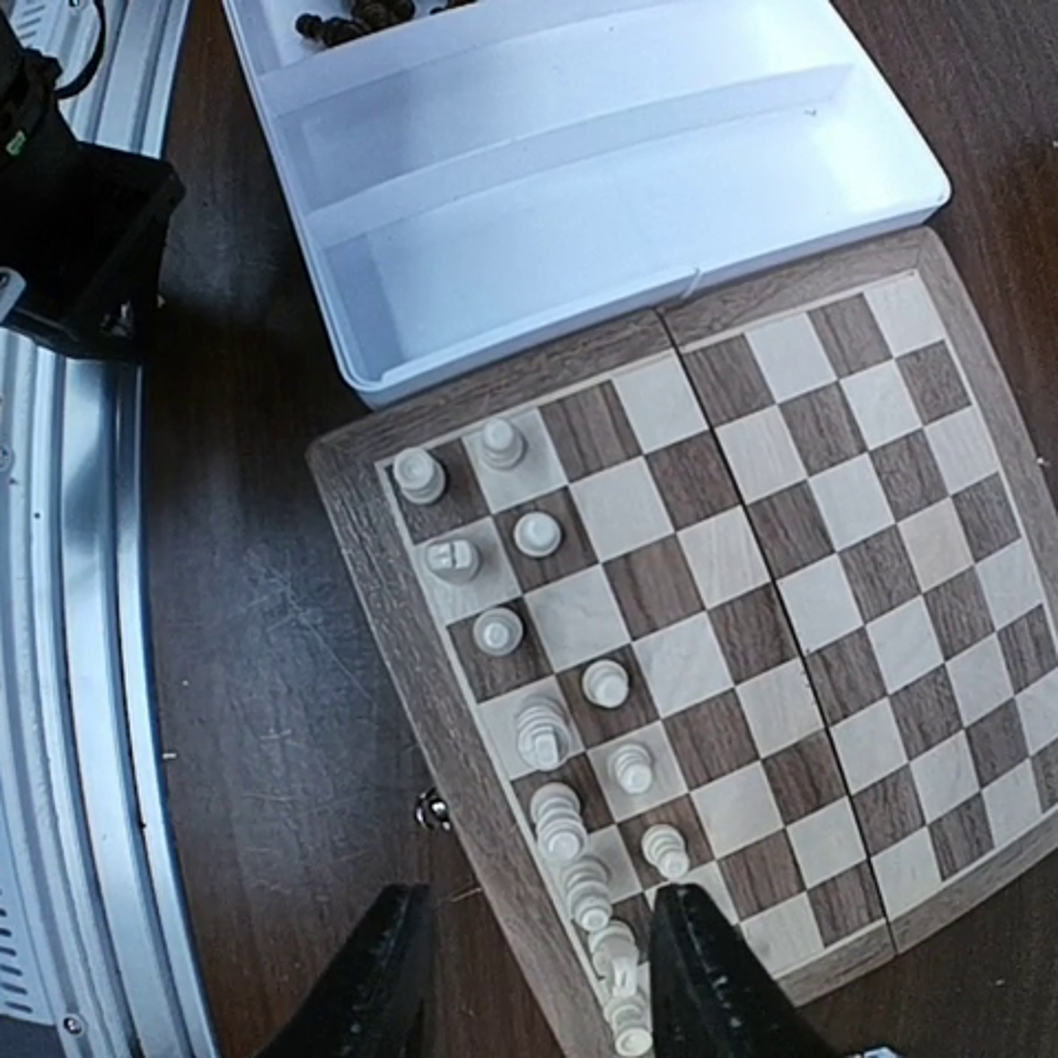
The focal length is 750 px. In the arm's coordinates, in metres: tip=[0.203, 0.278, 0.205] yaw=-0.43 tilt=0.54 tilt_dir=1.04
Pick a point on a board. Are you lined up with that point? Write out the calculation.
Board: at (787, 474)
Going straight down, the gripper lands at: (515, 735)
Error right in the image ≈ 0.105 m
Error up in the image ≈ 0.092 m
Image right, in the arm's axes = (cos(yaw), sin(yaw)) = (cos(-0.43), sin(-0.43)) = (0.909, -0.417)
Image up, in the arm's axes = (-sin(yaw), cos(yaw)) = (0.417, 0.909)
Move = error right * image right + error up * image up = 0.105 * (0.909, -0.417) + 0.092 * (0.417, 0.909) = (0.134, 0.040) m
Goal = tip + move = (0.203, 0.278) + (0.134, 0.040) = (0.337, 0.318) m
Distance to move = sqrt(0.134^2 + 0.040^2) = 0.140 m
Lined up (within 0.02 m)? 0.140 >= 0.02, so no
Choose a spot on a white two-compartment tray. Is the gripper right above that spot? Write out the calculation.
White two-compartment tray: at (512, 175)
Going straight down, the gripper lands at: (515, 735)
Error right in the image ≈ 0.003 m
Error up in the image ≈ 0.227 m
Image right, in the arm's axes = (cos(yaw), sin(yaw)) = (cos(-0.43), sin(-0.43)) = (0.909, -0.417)
Image up, in the arm's axes = (-sin(yaw), cos(yaw)) = (0.417, 0.909)
Move = error right * image right + error up * image up = 0.003 * (0.909, -0.417) + 0.227 * (0.417, 0.909) = (0.097, 0.205) m
Goal = tip + move = (0.203, 0.278) + (0.097, 0.205) = (0.300, 0.483) m
Distance to move = sqrt(0.097^2 + 0.205^2) = 0.227 m
Lined up (within 0.02 m)? 0.227 >= 0.02, so no
